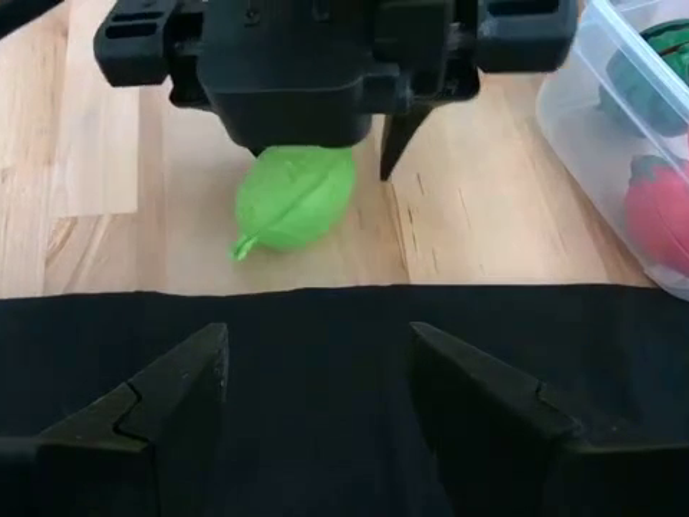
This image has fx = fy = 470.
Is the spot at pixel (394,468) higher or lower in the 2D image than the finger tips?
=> The spot at pixel (394,468) is lower in the 2D image.
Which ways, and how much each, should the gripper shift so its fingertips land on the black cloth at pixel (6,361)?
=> 12.8 centimeters to the left, 5.4 centimeters down and 7.5 centimeters forward from the fingertips.
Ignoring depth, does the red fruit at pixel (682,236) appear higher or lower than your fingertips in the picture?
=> In the picture, the red fruit at pixel (682,236) appears higher than the fingertips.
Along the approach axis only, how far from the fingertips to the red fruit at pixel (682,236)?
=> Approx. 11.7 centimeters.
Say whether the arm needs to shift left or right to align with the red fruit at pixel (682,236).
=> Right, as far as I can tell.
